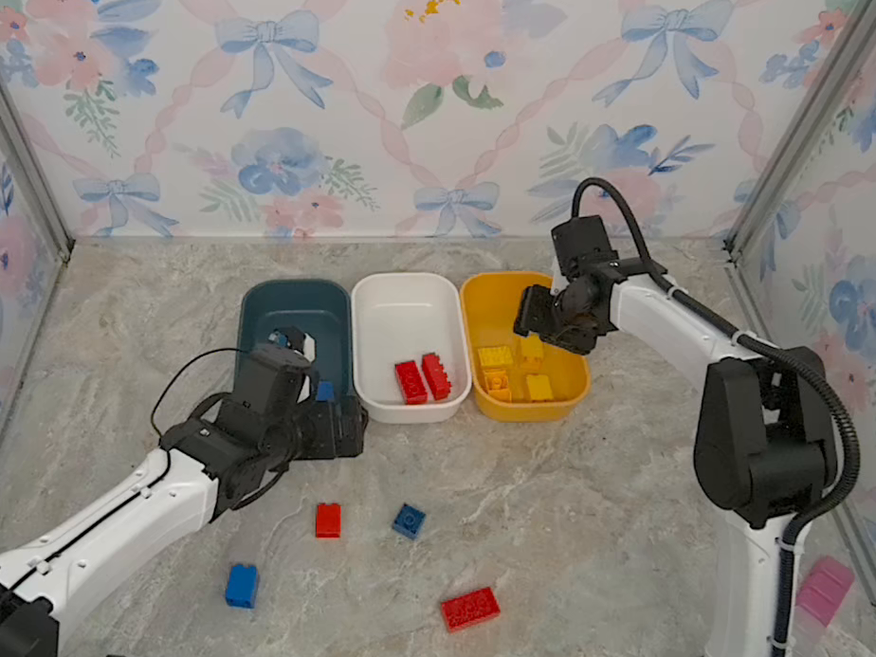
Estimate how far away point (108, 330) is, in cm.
111.1
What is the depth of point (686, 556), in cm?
89.1
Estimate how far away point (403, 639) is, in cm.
82.8
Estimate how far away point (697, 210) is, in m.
1.233
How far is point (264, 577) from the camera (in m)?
0.873
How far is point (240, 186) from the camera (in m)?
1.179
